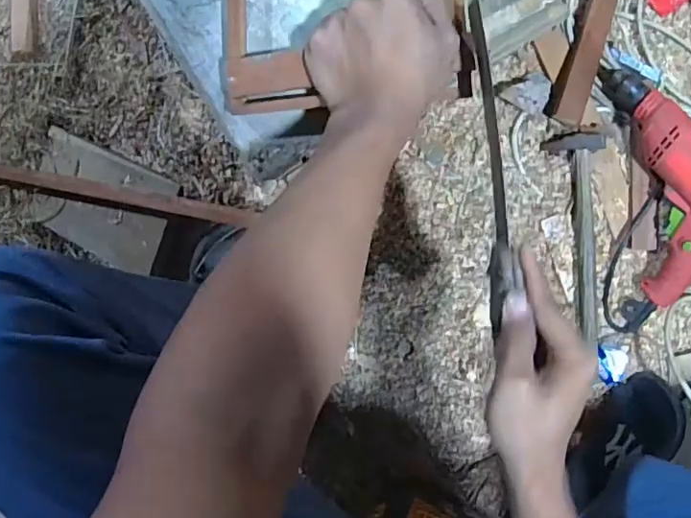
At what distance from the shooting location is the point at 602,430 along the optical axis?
2.090 ft

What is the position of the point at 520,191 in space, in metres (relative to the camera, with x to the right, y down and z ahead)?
(0.191, -0.073, 0.625)

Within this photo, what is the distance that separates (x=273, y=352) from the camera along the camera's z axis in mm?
266

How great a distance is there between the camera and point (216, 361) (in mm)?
246

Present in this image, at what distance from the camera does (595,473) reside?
601mm

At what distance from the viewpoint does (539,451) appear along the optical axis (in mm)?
354

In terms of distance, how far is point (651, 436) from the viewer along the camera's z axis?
629mm

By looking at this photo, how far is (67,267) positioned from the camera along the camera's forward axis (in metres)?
0.348

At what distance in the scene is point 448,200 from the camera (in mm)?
644

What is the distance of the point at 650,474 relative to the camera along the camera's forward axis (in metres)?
0.556
